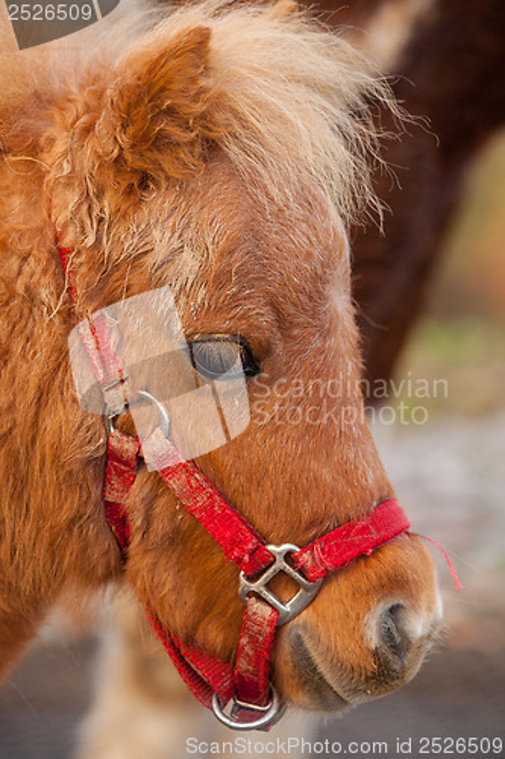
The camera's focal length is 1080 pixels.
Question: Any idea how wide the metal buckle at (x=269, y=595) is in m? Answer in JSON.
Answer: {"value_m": 0.046}

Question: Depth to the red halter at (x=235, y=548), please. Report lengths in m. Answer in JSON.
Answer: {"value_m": 0.664}

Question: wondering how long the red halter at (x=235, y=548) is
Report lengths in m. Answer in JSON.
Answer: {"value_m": 0.316}

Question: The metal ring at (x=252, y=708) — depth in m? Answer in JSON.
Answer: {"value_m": 0.703}

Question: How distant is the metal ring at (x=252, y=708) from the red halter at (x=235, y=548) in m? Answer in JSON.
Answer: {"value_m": 0.117}

